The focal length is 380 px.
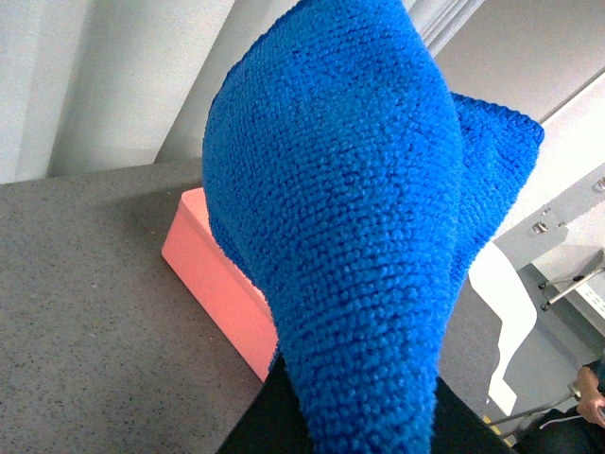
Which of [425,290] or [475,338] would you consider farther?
[475,338]

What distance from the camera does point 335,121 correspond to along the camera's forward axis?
7.9 centimetres

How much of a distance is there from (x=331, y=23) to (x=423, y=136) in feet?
0.132

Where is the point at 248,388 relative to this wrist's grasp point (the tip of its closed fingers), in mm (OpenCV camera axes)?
(-70, 156, 327)

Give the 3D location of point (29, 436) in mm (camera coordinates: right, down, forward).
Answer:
(-210, 157, 289)

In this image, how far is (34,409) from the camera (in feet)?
0.987

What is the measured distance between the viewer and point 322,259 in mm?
68

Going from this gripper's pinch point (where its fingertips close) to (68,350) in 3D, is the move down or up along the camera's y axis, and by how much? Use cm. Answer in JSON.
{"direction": "down", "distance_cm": 8.7}

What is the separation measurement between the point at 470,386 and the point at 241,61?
2.458 ft

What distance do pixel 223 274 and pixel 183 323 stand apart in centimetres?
7.6

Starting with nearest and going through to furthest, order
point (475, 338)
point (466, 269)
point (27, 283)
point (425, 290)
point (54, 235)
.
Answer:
point (425, 290) → point (466, 269) → point (27, 283) → point (54, 235) → point (475, 338)

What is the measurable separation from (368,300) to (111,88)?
1.548 ft

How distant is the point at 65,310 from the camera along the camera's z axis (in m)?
0.365

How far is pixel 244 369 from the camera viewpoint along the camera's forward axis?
0.441 meters

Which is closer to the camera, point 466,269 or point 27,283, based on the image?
point 466,269

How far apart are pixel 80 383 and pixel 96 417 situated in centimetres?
3.4

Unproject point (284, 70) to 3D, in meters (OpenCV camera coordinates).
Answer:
(-0.004, -0.039, 0.090)

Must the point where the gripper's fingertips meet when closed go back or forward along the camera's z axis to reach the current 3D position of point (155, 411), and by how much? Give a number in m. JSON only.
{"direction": "forward", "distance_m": 0.251}

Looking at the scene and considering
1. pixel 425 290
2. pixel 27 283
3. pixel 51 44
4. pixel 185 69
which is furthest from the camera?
pixel 185 69

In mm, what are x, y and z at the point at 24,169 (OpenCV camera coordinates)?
(-299, -67, 401)

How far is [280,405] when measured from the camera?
0.063 meters

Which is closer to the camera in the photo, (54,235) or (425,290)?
(425,290)

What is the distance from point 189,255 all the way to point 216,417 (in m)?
0.178

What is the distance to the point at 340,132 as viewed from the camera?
77mm

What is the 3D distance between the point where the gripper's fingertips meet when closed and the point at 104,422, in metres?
0.318

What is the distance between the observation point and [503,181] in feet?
0.351

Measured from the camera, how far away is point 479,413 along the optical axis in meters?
0.651
